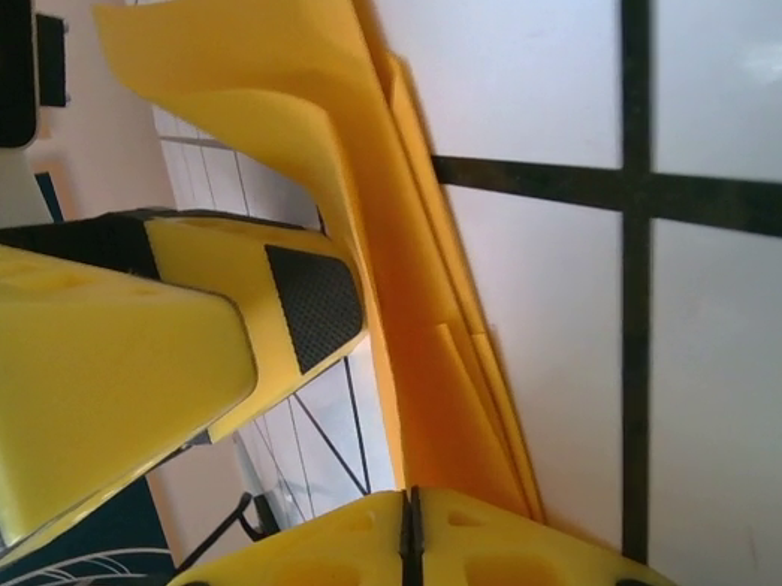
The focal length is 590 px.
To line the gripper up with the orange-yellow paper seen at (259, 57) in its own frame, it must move 6.4 cm up.
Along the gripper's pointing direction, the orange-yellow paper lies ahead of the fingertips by 5.7 cm.
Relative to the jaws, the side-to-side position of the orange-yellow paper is 3.0 cm to the left.
